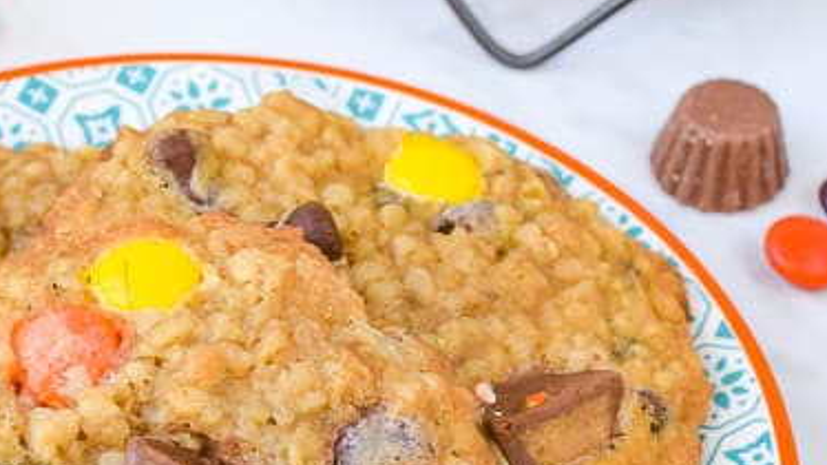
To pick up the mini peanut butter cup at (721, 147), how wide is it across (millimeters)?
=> Looks like 21 millimeters.
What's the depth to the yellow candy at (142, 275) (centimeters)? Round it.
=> 48 centimeters, roughly.
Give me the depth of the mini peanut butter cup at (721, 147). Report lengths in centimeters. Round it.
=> The mini peanut butter cup at (721, 147) sits about 57 centimeters away.
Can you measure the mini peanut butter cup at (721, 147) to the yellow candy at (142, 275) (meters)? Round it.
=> Somewhere around 0.13 meters.
